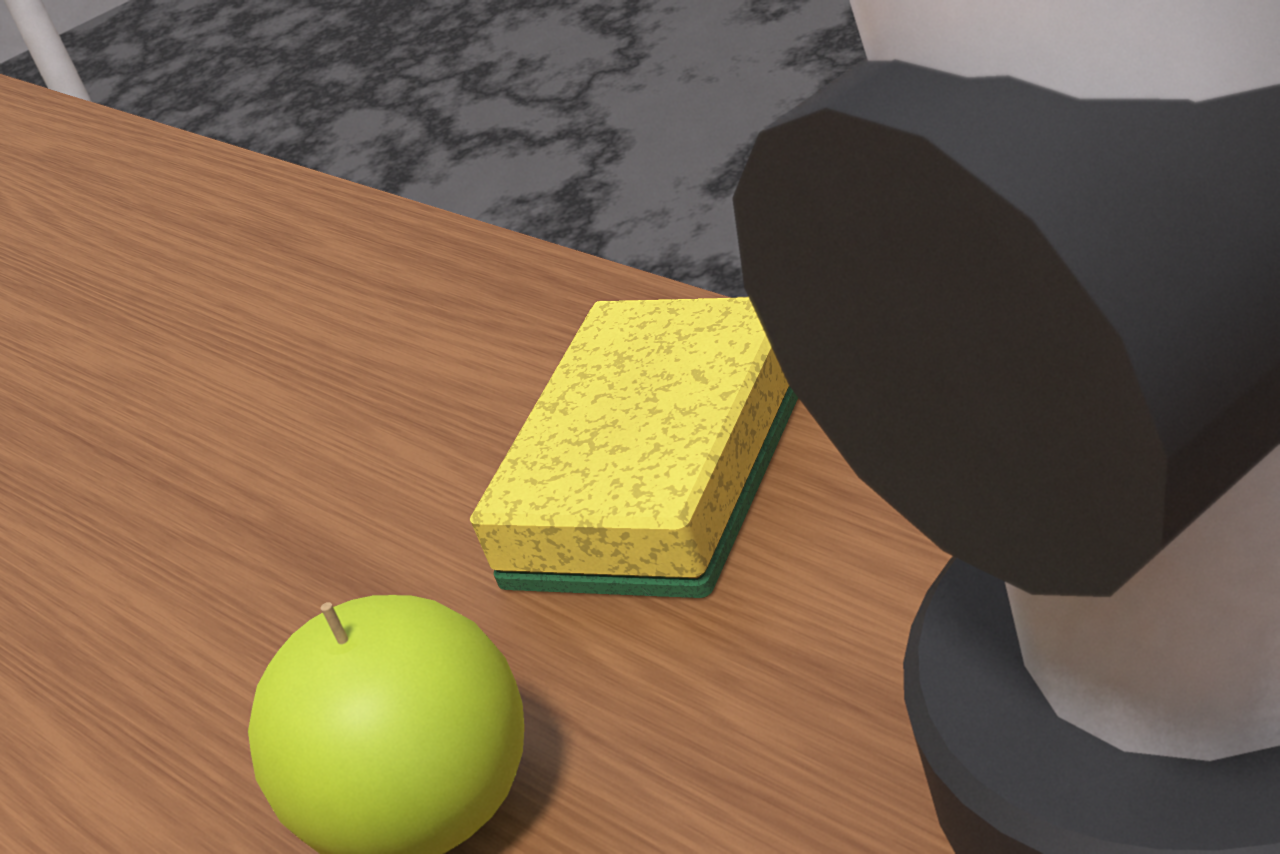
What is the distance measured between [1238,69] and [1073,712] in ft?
0.460

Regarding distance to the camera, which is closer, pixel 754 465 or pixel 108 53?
pixel 754 465

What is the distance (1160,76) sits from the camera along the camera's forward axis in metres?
0.305

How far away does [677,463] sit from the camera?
516 mm

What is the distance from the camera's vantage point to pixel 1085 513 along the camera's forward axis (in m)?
0.327

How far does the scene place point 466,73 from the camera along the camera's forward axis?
9.460ft

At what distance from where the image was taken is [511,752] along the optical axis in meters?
0.455

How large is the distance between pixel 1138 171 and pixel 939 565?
21.0cm

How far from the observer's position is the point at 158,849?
497mm

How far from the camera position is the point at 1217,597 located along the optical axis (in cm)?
36.2

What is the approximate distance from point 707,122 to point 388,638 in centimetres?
218.3

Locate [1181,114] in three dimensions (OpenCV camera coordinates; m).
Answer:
(0.079, -0.046, 0.306)

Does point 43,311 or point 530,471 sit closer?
point 530,471

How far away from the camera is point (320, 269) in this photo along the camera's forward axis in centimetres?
69.7

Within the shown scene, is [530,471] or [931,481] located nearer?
[931,481]

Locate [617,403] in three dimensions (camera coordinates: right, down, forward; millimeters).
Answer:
(-6, -6, 543)

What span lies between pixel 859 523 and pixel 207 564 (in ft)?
0.612
